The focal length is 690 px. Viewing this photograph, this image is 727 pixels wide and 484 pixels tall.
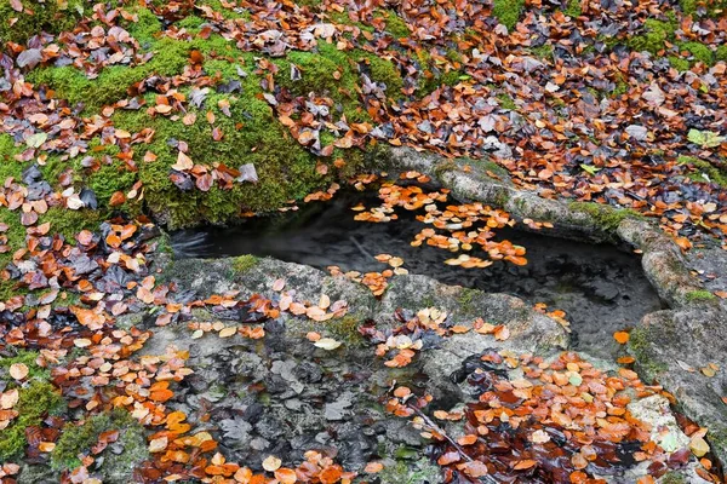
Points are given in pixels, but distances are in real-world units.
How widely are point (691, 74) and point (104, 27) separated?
22.5 feet

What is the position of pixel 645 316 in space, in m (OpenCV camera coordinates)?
(1.97, 0.52, 4.84)

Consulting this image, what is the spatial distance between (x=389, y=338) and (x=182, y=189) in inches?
90.2

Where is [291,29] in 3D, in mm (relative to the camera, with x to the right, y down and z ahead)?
(-765, -2255, 7332)

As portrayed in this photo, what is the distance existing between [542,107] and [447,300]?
3783 mm

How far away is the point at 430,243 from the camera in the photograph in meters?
5.97

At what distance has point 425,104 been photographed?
761cm

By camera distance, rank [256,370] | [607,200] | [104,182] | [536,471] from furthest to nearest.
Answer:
[607,200] > [104,182] > [256,370] > [536,471]

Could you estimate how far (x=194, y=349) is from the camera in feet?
14.9

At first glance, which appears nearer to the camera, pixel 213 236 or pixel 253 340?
pixel 253 340

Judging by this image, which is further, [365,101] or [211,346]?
[365,101]

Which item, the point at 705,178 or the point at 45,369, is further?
the point at 705,178

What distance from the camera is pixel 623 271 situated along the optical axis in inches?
225

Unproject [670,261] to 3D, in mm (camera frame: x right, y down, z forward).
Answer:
(2402, 156, 5406)

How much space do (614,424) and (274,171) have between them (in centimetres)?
367

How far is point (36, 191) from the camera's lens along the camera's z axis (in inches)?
221

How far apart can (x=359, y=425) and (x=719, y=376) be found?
7.58 feet

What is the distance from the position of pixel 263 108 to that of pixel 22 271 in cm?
248

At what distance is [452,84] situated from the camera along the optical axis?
794 cm

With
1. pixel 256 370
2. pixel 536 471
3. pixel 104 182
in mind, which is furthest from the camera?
pixel 104 182

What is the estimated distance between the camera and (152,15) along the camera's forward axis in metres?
6.96

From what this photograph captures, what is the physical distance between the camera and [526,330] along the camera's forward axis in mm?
4691

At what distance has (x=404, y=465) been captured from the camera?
12.5 feet
